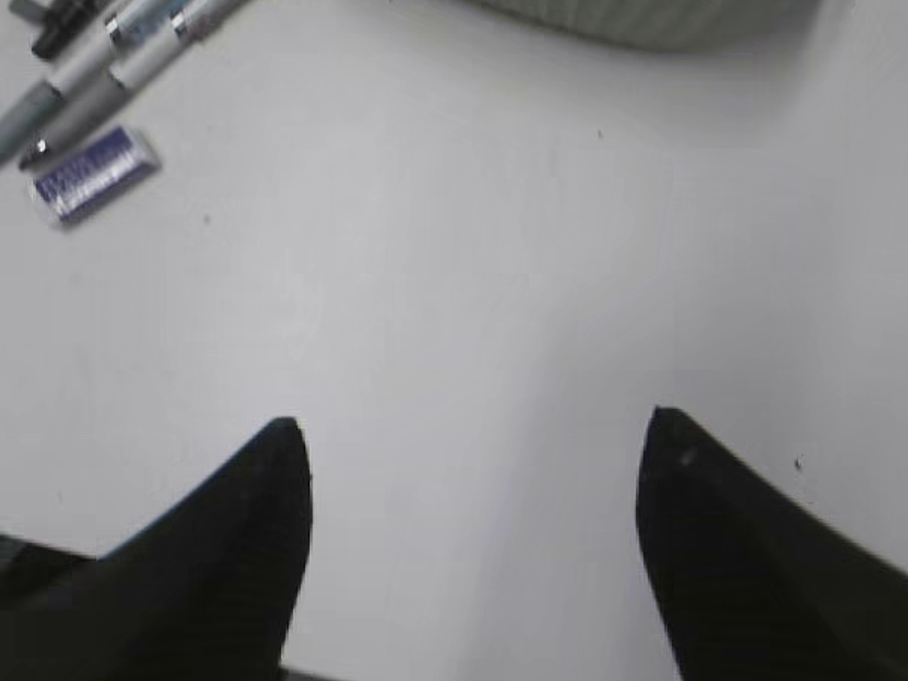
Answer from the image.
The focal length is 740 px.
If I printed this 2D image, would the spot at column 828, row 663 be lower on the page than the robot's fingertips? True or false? True
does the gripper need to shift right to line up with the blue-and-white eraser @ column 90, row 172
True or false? False
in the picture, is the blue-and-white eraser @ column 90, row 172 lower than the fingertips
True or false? False
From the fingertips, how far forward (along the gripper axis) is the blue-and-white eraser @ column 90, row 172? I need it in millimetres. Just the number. 195
